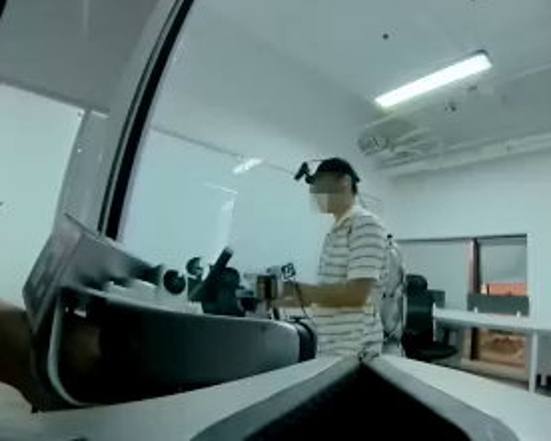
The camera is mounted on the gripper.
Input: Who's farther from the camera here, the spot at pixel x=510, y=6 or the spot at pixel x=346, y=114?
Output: the spot at pixel x=346, y=114
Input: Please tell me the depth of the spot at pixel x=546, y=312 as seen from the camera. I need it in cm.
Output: 227 centimetres
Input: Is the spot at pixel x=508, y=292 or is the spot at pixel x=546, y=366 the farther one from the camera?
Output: the spot at pixel x=508, y=292
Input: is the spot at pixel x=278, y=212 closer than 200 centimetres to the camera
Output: no
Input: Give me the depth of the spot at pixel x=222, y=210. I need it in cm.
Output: 335 centimetres
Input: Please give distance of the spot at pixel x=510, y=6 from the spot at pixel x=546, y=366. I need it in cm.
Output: 368 centimetres
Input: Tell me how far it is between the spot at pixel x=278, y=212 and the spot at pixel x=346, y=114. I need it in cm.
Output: 185 centimetres
